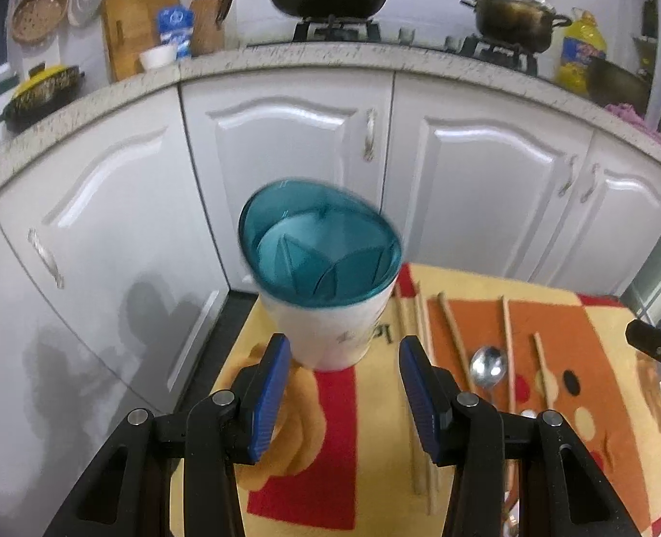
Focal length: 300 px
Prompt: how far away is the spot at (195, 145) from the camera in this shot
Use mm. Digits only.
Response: 601

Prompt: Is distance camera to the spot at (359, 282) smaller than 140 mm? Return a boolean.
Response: False

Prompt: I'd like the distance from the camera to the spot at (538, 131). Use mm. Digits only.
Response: 430

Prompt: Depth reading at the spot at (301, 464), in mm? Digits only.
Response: 204

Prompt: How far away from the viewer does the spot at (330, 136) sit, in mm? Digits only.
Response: 544

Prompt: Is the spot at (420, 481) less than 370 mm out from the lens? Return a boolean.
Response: True

